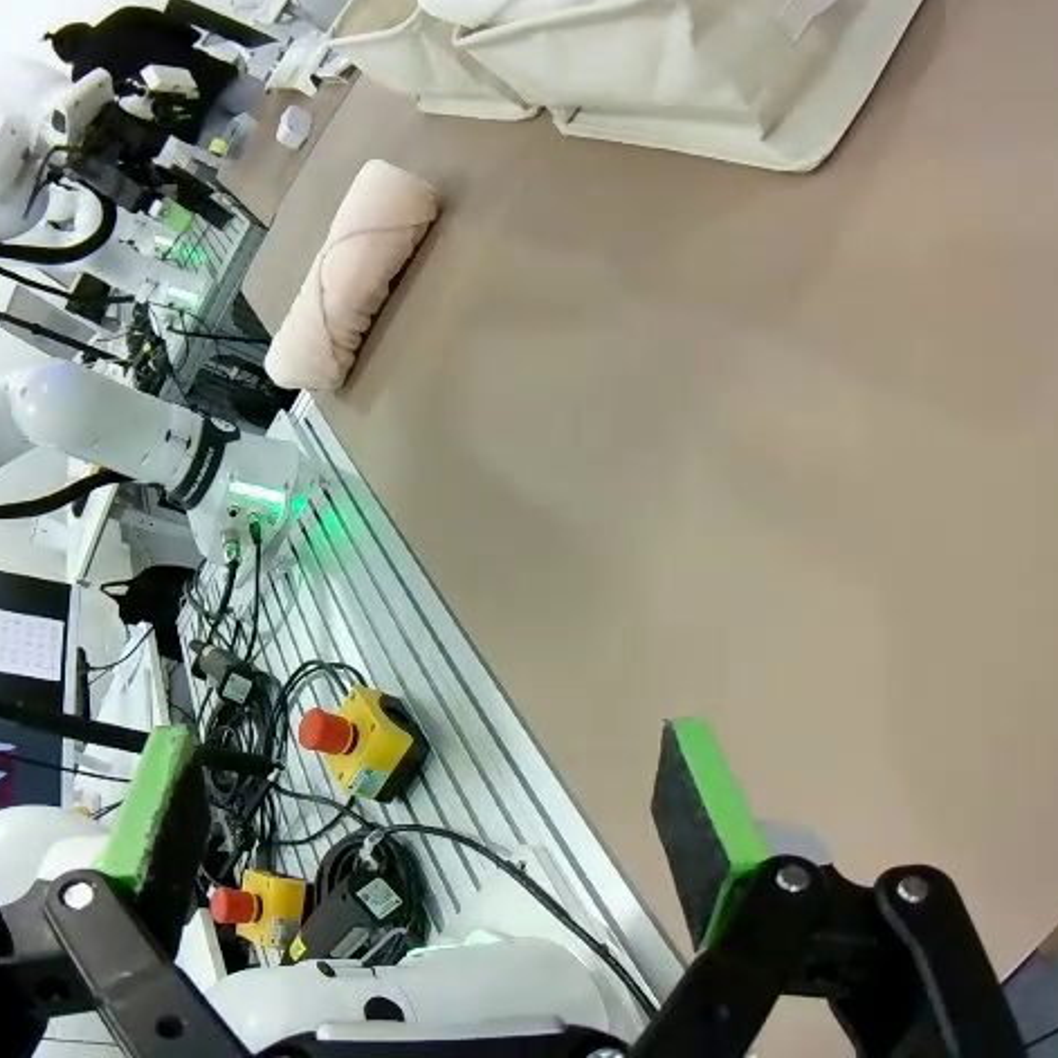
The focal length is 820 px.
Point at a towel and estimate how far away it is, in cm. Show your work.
Location: (353, 272)
Edges: (288, 388), (410, 173)
Apparent size = sqrt((410 - 288)^2 + (388 - 173)^2) = 247 px
Physical size ≈ 21.9 cm
Depth = focal length * physical size / apparent size = 820 * 21.9 / 247 = 72.7 cm
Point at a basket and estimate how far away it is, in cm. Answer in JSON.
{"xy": [668, 59], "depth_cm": 34.3}
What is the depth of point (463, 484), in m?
0.536
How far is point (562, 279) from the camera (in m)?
0.519
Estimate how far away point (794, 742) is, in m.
0.300
